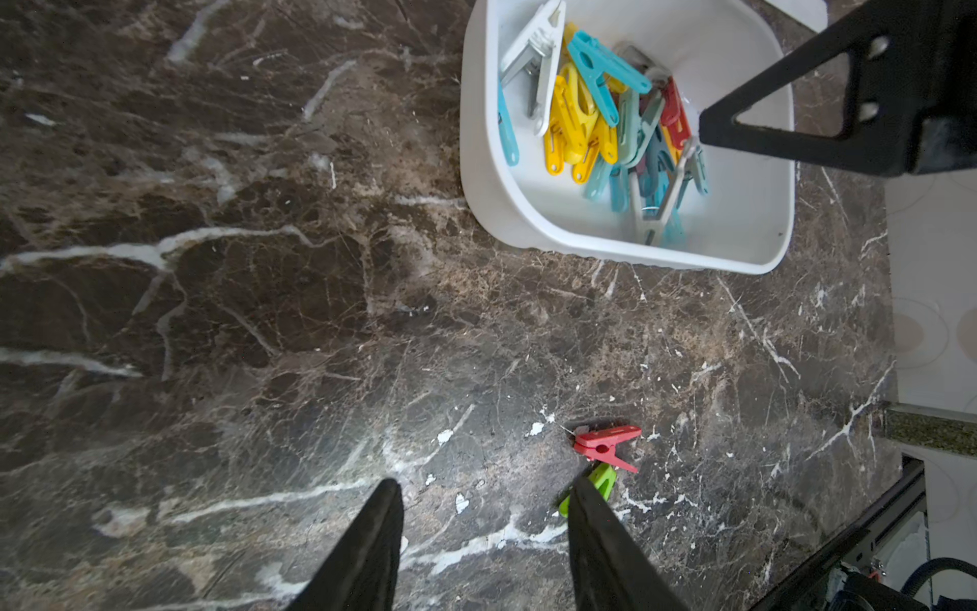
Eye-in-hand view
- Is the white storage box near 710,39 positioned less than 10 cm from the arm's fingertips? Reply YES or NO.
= NO
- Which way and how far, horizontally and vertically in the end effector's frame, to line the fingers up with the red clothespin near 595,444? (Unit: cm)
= right: 7.5, down: 9.2
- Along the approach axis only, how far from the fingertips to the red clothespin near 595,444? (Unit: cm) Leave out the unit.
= 10.2
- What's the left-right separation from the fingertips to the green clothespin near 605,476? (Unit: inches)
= right: 3.3
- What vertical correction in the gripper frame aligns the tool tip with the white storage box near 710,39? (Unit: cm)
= up: 13.6
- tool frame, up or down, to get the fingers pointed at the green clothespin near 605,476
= down
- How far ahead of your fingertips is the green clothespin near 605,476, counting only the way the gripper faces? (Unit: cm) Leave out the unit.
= 9.8
